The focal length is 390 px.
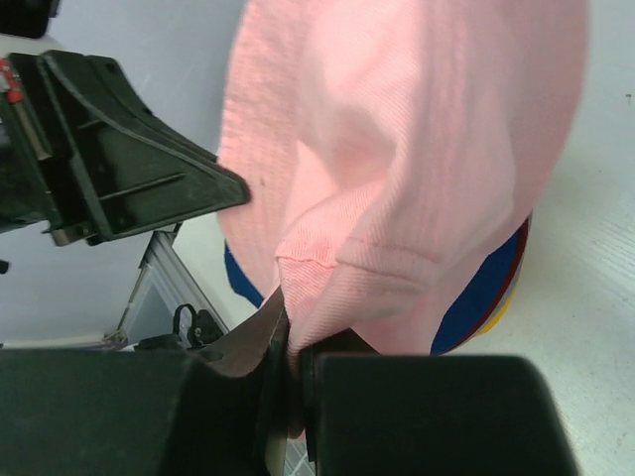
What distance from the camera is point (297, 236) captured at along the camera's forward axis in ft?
0.364

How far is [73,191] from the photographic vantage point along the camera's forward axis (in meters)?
0.212

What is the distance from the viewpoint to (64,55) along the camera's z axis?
0.646 ft

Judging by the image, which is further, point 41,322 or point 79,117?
point 41,322

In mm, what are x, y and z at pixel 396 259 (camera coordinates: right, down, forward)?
(21, 4, 102)

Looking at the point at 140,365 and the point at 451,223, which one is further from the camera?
the point at 451,223

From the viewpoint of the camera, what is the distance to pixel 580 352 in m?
0.350

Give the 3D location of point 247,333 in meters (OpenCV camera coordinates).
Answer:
(-0.016, 0.021, 0.091)

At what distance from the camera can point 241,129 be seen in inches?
7.53

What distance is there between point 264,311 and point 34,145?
0.560ft

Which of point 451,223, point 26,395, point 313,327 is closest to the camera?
point 26,395

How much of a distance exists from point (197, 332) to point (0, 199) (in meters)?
0.490

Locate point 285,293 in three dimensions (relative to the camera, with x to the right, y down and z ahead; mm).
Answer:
(-9, 14, 109)

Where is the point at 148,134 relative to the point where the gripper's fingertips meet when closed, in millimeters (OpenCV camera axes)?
(-84, -75, 57)

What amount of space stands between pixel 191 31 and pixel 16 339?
0.661 m

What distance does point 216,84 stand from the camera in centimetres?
68.9

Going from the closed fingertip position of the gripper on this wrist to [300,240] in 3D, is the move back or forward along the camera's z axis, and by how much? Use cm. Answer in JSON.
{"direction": "back", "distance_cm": 3.9}

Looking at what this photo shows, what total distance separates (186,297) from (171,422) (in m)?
0.755

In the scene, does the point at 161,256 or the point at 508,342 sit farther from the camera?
the point at 161,256

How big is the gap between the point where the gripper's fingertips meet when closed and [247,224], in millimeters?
81

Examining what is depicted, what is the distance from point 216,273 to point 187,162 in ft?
1.658

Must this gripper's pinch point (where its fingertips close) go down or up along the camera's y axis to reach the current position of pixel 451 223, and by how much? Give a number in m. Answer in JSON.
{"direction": "up", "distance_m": 0.023}

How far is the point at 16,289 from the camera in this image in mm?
683

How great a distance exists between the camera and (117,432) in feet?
0.098

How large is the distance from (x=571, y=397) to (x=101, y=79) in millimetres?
443

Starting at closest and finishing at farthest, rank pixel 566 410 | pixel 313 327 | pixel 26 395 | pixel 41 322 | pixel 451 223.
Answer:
pixel 26 395 → pixel 313 327 → pixel 451 223 → pixel 566 410 → pixel 41 322

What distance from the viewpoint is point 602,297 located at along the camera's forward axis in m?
0.344
